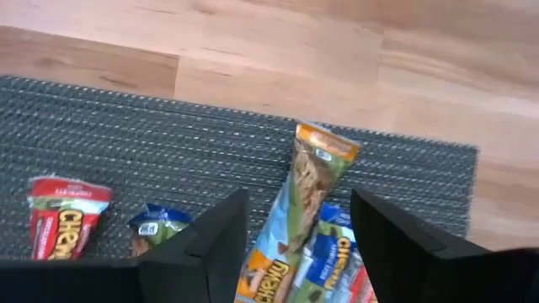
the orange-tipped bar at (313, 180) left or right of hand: right
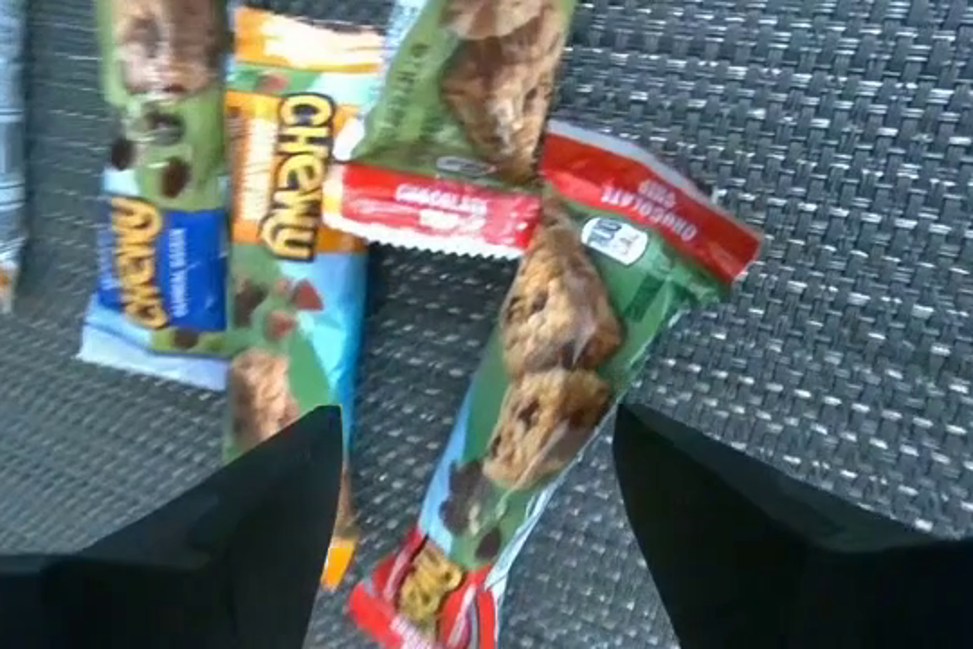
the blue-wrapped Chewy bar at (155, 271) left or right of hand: left
